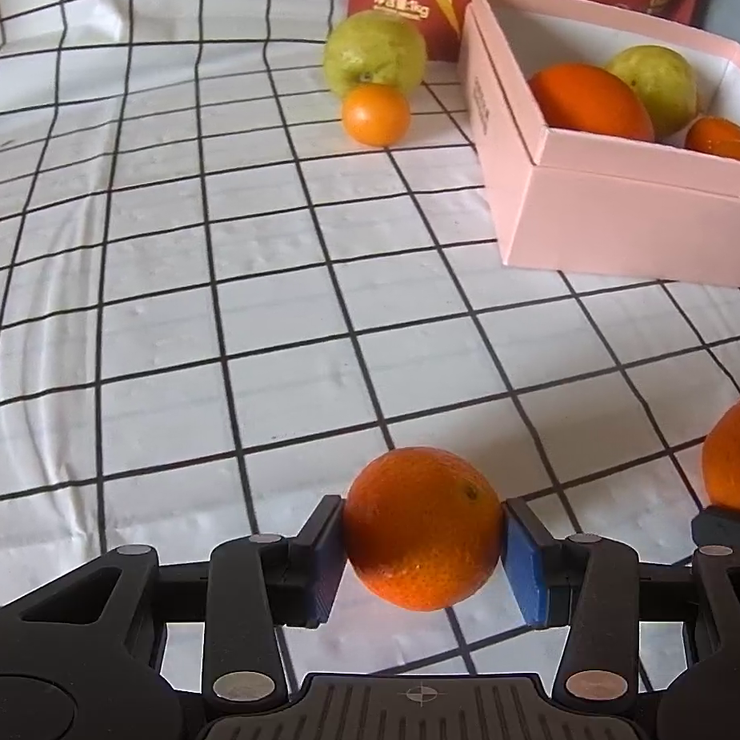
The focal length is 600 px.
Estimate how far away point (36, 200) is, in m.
0.248
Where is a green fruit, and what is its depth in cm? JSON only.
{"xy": [379, 47], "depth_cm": 27.5}
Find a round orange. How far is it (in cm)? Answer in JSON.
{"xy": [419, 517], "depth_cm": 12.5}
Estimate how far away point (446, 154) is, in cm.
29.7
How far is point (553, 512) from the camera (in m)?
0.180
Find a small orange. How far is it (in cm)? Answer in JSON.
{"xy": [584, 98], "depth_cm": 22.1}
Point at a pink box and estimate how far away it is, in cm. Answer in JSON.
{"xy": [579, 202], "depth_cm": 21.9}
